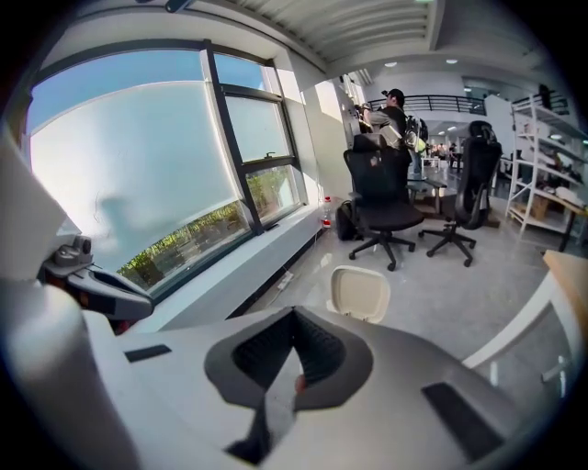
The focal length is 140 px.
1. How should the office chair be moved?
Roll it gently on its wheels.
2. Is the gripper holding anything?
No, it doesn't appear to be holding anything.
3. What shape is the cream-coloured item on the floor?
It is roughly rectangular with rounded corners.
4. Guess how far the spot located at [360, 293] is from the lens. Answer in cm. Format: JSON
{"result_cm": 40}
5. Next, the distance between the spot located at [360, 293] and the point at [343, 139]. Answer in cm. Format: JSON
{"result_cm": 152}
